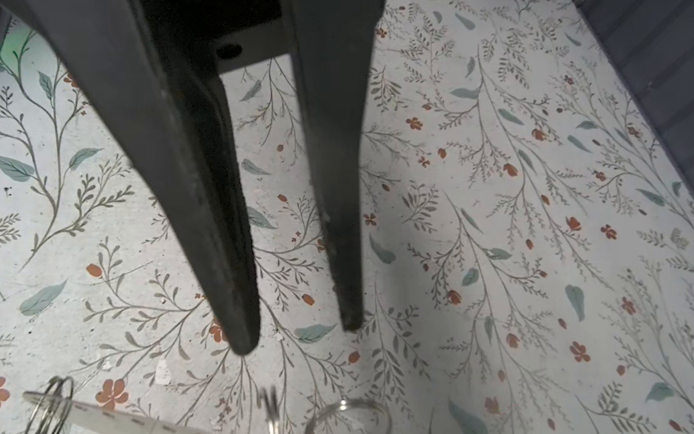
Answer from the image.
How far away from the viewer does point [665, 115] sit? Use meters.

around 0.611 meters

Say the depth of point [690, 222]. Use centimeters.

around 50.1 centimeters

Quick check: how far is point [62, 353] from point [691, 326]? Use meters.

around 0.516 meters

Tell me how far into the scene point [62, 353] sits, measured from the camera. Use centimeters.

around 21.6 centimeters

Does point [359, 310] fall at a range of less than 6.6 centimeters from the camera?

no

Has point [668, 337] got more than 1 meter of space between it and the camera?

no

